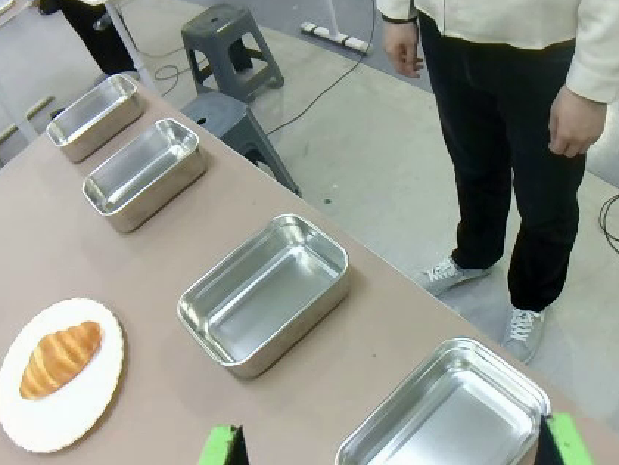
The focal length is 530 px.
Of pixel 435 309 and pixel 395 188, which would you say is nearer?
pixel 435 309

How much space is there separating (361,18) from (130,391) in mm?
2561

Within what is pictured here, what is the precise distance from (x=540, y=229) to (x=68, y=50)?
364.5 cm

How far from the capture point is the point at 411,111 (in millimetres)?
2171

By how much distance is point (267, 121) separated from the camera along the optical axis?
7.749ft

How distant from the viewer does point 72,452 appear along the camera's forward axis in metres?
0.57

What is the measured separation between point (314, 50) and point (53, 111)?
1.67 metres

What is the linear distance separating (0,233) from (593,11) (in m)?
1.02

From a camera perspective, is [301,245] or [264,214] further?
[264,214]

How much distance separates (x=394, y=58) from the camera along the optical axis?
1.03m

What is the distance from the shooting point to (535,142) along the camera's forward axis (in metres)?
0.91

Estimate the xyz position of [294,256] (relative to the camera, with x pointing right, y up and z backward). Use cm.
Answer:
(-1.9, -2.9, -66.1)

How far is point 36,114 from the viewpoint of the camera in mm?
3100

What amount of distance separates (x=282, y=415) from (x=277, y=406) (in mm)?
12

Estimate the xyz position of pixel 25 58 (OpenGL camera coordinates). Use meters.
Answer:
(-2.333, 1.457, -3.788)

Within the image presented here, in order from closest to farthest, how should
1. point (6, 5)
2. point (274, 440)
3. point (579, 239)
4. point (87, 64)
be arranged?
1. point (274, 440)
2. point (579, 239)
3. point (6, 5)
4. point (87, 64)

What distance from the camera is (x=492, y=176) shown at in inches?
48.79

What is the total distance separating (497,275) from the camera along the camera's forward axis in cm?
158.3

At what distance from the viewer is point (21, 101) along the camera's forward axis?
3281 mm

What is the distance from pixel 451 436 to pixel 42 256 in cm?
68.8

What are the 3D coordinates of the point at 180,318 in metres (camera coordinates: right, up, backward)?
(-0.148, -0.095, -0.588)

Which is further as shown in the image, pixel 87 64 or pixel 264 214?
pixel 87 64

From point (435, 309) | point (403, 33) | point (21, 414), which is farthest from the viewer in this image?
point (403, 33)
